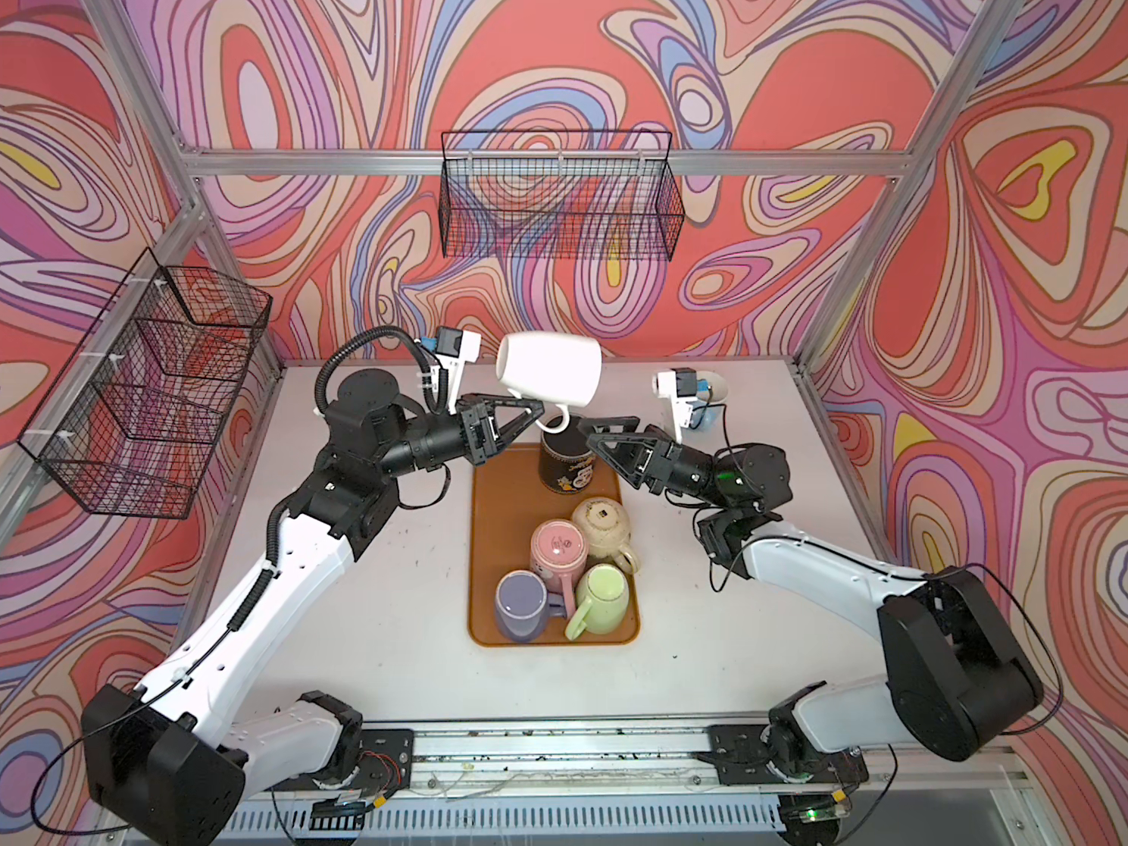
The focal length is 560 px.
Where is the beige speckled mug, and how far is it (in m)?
(605, 523), 0.882 m
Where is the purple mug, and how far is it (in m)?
(523, 600), 0.812 m
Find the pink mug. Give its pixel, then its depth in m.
(559, 546), 0.831 m
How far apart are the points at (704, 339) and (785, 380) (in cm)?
19.4
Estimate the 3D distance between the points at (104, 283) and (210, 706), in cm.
62.0
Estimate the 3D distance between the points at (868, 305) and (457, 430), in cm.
90.1
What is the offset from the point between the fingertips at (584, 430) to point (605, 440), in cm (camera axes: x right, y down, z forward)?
1.9, 0.9, -4.0
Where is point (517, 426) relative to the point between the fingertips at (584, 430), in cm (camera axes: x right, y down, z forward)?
-8.1, -0.6, -5.2
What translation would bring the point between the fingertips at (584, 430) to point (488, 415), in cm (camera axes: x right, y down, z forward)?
-11.2, -1.8, -7.6
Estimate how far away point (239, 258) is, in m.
1.06
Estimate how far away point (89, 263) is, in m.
0.73
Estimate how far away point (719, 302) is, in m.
1.16
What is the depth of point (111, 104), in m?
0.78
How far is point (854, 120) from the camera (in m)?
0.89
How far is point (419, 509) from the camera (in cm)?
60.9
